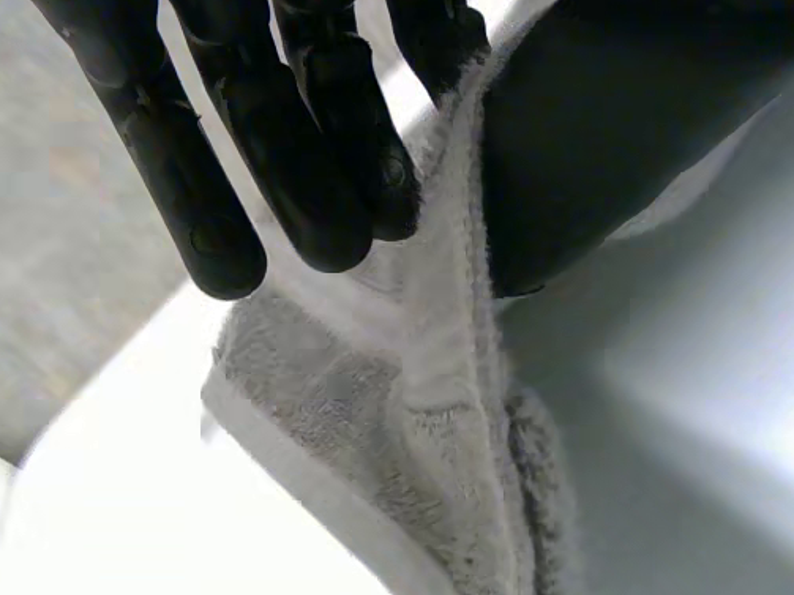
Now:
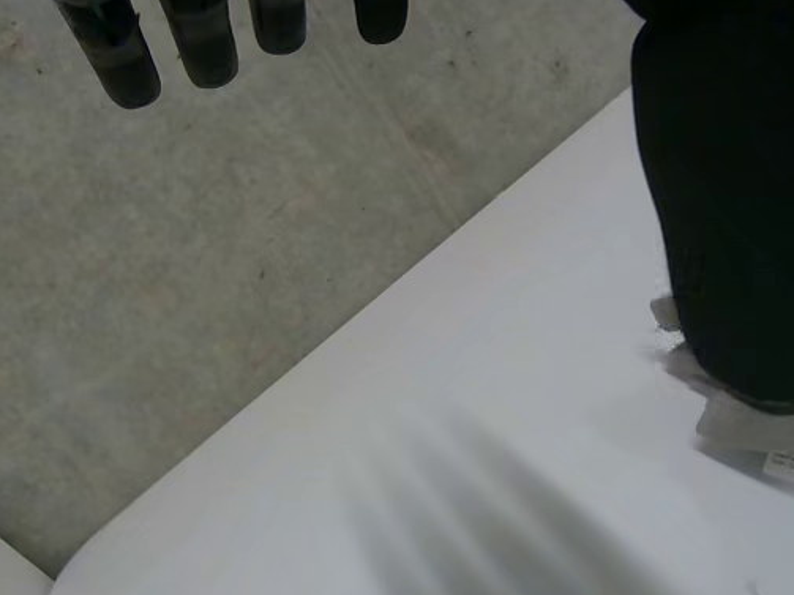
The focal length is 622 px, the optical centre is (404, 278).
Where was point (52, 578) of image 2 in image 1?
[14, 464]
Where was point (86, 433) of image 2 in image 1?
[24, 316]
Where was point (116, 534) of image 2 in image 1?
[74, 413]
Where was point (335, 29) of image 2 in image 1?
out of view
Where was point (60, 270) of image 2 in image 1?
out of view
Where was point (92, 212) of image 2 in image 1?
out of view
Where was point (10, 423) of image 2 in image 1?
out of view
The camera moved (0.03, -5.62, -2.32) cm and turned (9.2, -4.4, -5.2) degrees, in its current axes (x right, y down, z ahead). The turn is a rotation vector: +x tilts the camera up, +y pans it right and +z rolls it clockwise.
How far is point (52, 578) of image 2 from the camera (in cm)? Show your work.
In image 1: (14, 464)
Lens distortion: small
With the camera's turn undone = (14, 464) rotated by (-9.2, 4.4, 5.2) degrees = (38, 532)
Disparity in y = 532 - 578 = -46 px
Pixels from centre = 532 - 278 = 254 px
Depth = (focal length × move down - pixels from centre × move ahead) / disparity = (622 × (-5.62) - 254 × (-2.32)) / (-46) = (-3495.64 - (-589.28)) / (-46) = -2906.36 / (-46) = 63.2 cm
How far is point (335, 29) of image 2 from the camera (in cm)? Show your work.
In image 1: out of view, so can't triangulate
Depth by eye ≈ 64.8 cm
